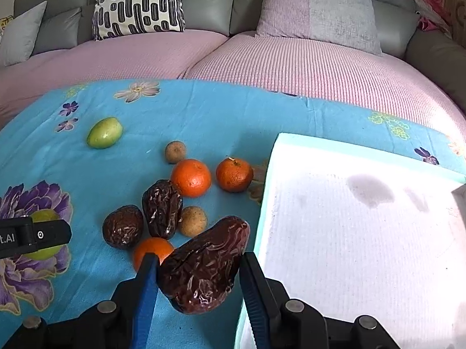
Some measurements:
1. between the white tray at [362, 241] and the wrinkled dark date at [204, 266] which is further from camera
the white tray
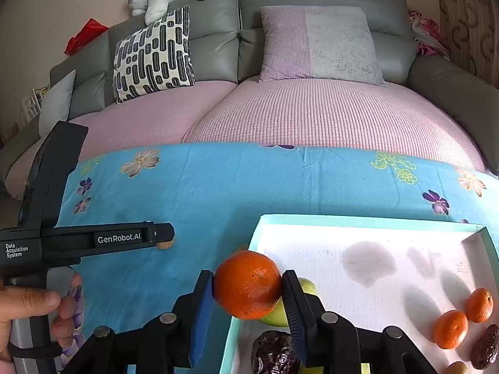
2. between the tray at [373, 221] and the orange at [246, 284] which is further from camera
the tray
